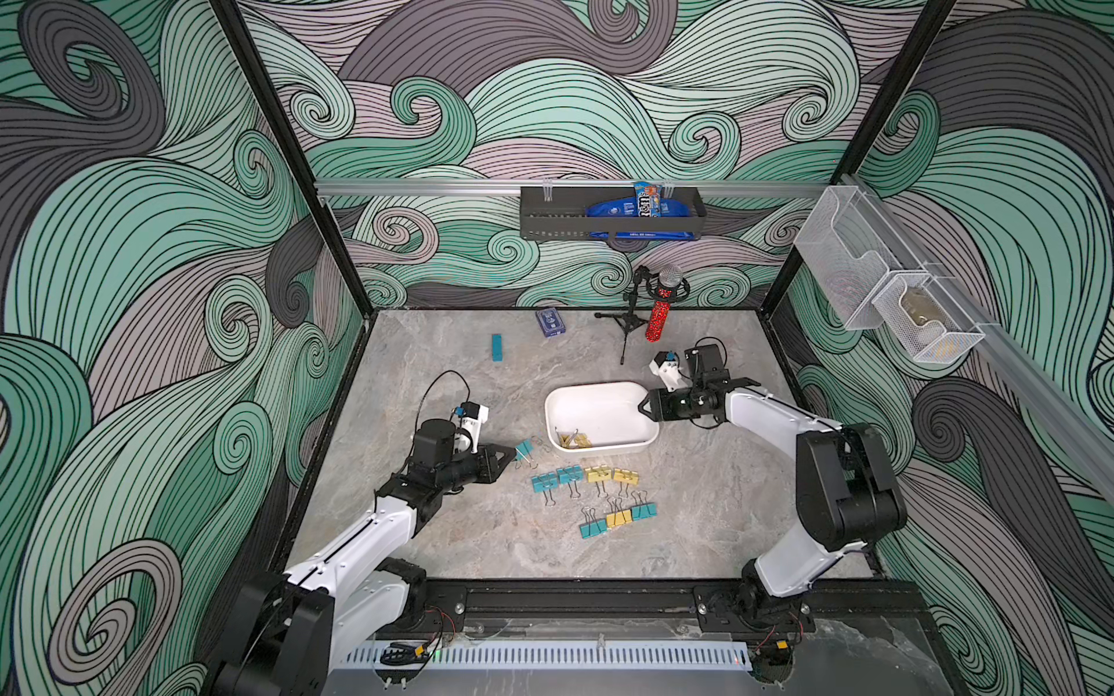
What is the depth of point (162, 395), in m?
0.615
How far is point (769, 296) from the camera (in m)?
1.227
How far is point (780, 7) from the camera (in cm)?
74.0
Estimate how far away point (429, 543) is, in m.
0.824
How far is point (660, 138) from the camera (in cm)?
90.5
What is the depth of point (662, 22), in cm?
75.2
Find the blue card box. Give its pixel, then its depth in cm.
(552, 323), 118.0 cm
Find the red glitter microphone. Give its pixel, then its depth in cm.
(672, 275), 92.0 cm
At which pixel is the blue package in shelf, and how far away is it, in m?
(627, 206), 0.938 m
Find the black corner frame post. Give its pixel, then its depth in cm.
(935, 14), 71.6 cm
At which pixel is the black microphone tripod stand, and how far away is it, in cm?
(637, 290), 104.7 cm
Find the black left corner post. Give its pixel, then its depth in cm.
(227, 10), 71.3 cm
